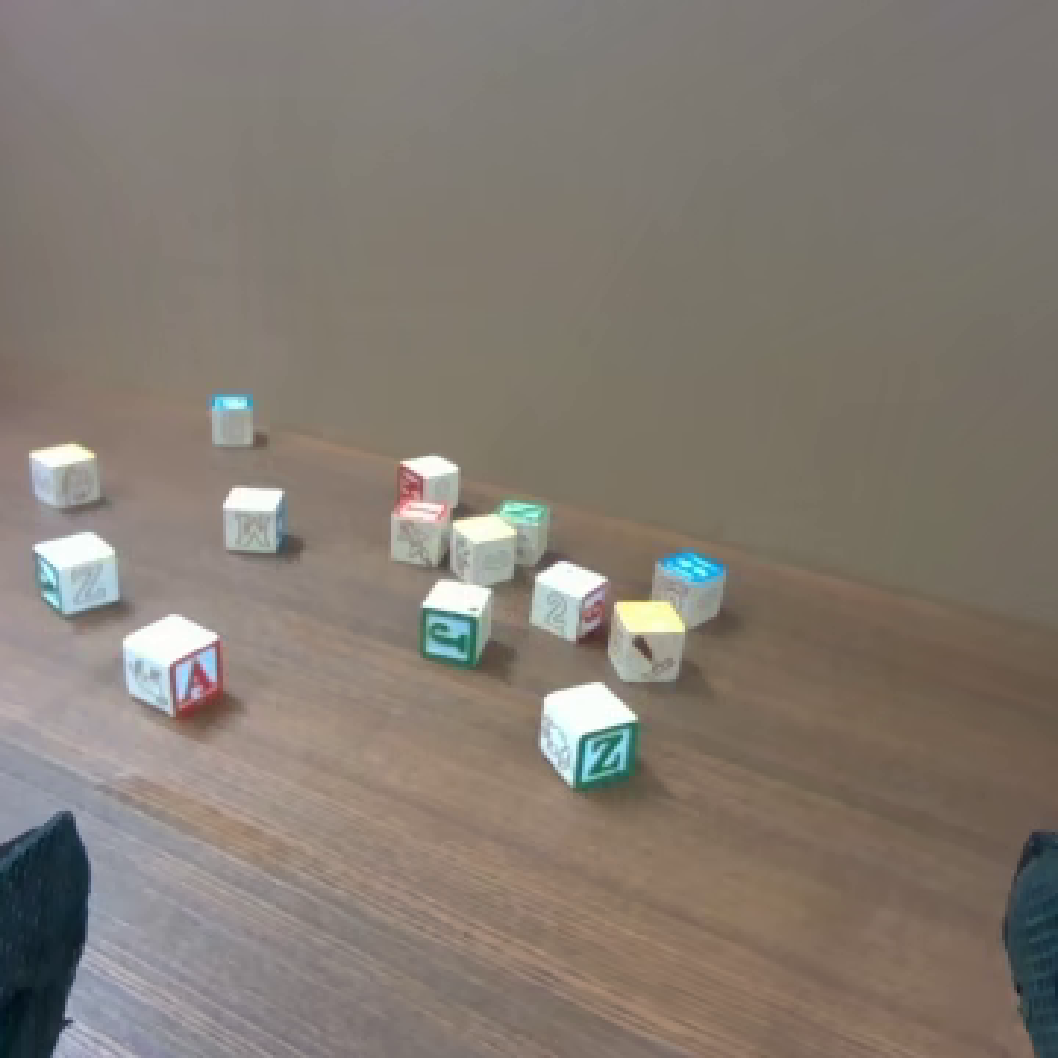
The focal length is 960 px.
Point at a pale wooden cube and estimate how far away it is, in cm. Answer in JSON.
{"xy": [77, 574], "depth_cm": 48.1}
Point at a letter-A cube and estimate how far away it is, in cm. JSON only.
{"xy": [168, 650], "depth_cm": 41.5}
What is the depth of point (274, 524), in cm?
56.4
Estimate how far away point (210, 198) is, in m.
0.736
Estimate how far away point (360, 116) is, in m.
0.660
